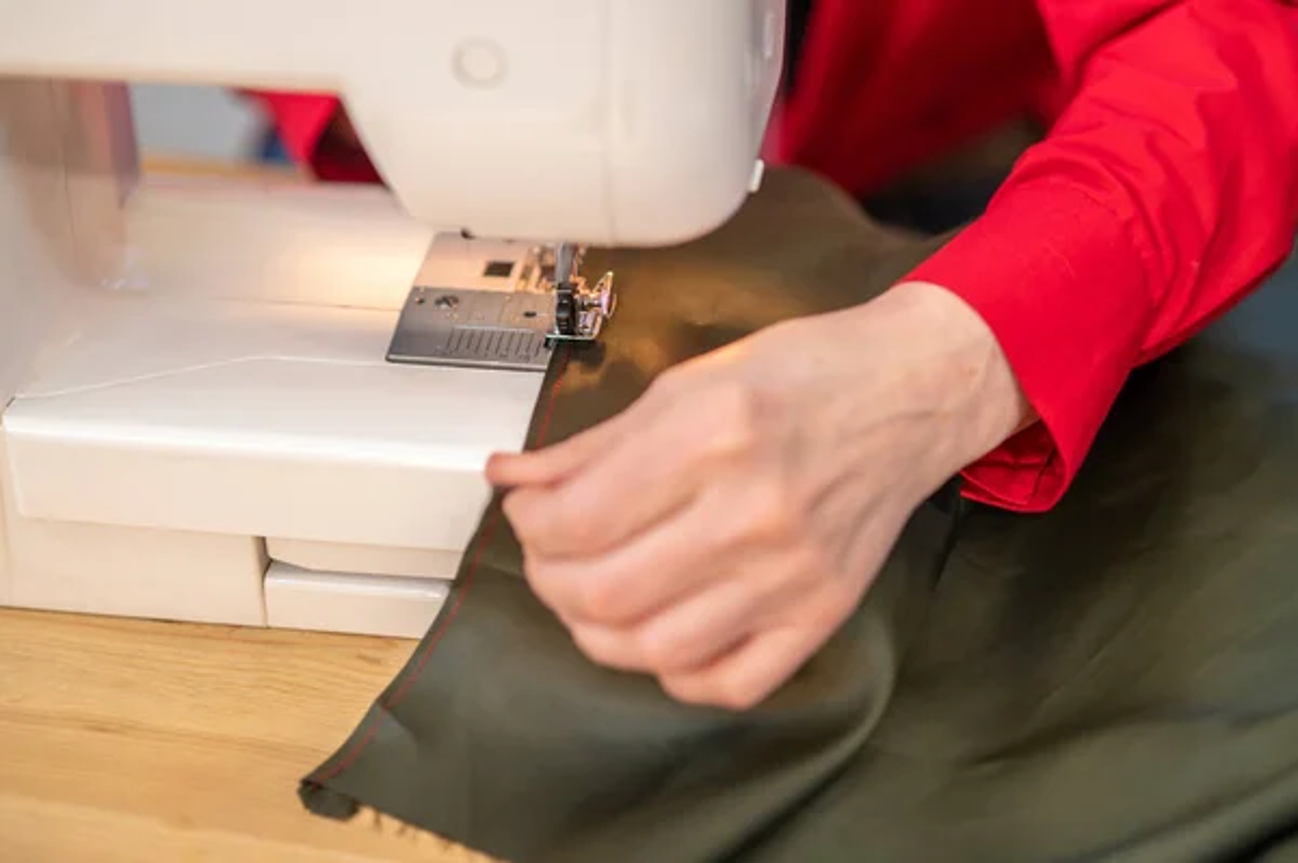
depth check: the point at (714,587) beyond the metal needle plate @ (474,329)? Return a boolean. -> False
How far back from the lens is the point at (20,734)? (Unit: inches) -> About 26.7 in.
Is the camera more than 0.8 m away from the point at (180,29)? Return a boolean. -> False
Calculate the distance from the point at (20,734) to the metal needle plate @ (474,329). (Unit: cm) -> Just about 19.0 cm.
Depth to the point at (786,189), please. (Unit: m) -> Close to 0.828 m.
